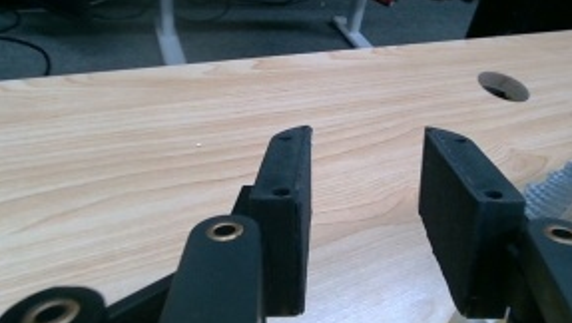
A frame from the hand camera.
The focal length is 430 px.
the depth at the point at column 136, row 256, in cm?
21.8

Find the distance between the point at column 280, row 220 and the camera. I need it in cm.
7.5

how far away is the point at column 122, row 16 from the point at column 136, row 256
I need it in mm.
1631

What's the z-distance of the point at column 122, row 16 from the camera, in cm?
164.4

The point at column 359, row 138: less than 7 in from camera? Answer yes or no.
no

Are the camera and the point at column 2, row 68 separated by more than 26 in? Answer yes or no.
yes

